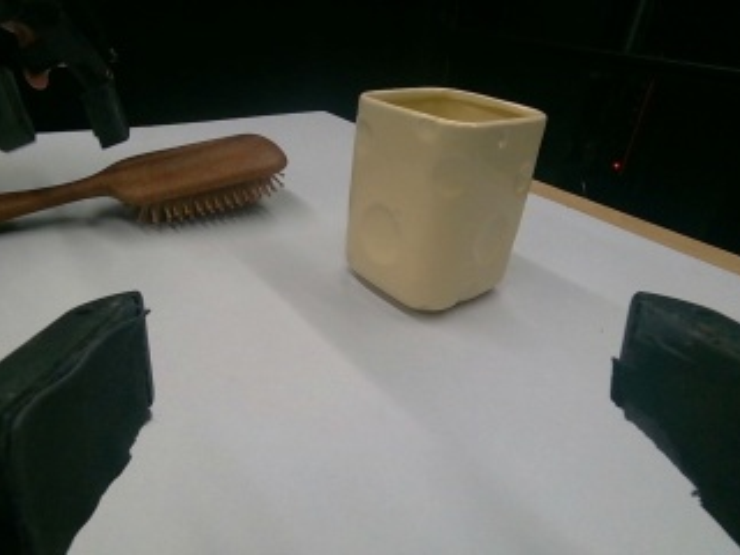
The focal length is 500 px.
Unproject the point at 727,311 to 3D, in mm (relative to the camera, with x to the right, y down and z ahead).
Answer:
(226, 21, 331)

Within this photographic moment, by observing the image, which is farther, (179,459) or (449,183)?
(449,183)

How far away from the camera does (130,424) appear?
0.261 feet

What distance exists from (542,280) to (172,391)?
24.1 cm

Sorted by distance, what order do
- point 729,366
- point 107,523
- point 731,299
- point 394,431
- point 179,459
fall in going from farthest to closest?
point 731,299 > point 394,431 > point 179,459 > point 107,523 > point 729,366

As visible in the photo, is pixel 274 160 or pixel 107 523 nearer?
pixel 107 523

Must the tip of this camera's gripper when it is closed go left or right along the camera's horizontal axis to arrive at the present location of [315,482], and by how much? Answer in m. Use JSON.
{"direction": "left", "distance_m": 0.022}

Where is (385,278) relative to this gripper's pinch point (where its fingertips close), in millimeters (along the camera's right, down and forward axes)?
(6, -8, 177)

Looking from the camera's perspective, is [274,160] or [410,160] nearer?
[410,160]

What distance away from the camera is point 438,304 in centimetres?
28.1

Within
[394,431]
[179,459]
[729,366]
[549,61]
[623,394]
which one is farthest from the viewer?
[549,61]

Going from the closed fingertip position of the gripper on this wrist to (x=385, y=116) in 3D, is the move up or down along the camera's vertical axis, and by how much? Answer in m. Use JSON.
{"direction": "up", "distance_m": 0.090}

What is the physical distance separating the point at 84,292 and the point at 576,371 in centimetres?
26.9

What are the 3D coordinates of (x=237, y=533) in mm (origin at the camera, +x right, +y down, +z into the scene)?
(-44, 85, 162)

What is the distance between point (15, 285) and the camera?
27.3 cm

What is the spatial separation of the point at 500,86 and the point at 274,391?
1.51 metres

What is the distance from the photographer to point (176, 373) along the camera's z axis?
8.85 inches

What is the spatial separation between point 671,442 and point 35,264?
1.089 feet

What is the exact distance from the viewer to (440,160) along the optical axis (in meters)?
0.24

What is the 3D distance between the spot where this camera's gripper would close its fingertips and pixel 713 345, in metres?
0.06

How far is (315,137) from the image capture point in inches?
23.64

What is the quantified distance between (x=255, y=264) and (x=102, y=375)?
0.25m

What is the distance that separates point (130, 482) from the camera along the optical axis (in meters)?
0.17

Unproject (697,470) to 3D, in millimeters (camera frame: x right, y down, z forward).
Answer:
(49, 29, 78)

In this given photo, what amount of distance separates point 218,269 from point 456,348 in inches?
6.03

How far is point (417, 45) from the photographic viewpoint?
1379 millimetres

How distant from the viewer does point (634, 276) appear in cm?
36.2
